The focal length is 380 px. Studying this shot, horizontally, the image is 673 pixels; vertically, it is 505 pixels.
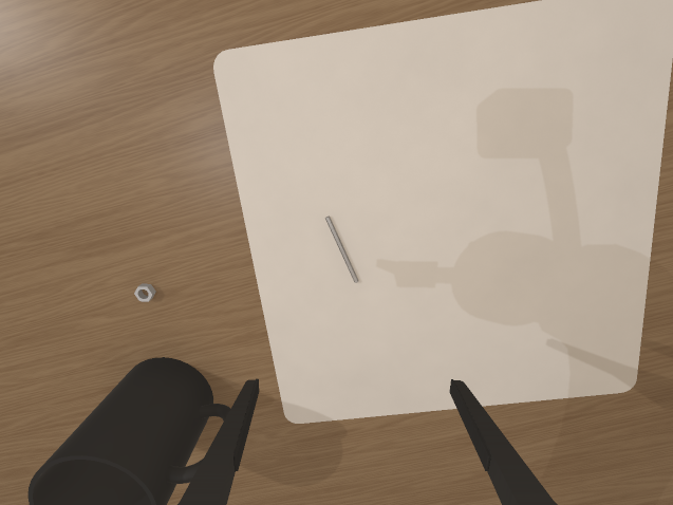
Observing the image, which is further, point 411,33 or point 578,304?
point 578,304

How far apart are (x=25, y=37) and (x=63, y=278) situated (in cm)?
17.6

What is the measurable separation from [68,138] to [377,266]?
249 mm

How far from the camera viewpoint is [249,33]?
0.258 m

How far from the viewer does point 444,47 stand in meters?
0.257

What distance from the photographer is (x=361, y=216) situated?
291 mm

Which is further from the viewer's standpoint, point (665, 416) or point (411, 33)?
point (665, 416)

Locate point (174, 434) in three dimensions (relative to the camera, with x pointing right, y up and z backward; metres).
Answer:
(-0.116, -0.131, -0.272)

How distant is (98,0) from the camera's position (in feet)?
0.832

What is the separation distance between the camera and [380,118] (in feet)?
0.888

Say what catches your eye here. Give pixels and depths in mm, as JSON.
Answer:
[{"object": "nut", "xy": [141, 294], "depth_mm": 310}, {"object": "mug", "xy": [132, 442], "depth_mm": 244}]

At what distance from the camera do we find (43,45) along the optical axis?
10.32 inches

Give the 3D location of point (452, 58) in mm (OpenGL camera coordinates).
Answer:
(79, 131, -259)

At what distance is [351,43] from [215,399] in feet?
1.016

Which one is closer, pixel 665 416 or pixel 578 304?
pixel 578 304

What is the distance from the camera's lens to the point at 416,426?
0.345 m

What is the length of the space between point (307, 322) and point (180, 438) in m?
0.126

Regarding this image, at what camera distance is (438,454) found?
0.354 metres
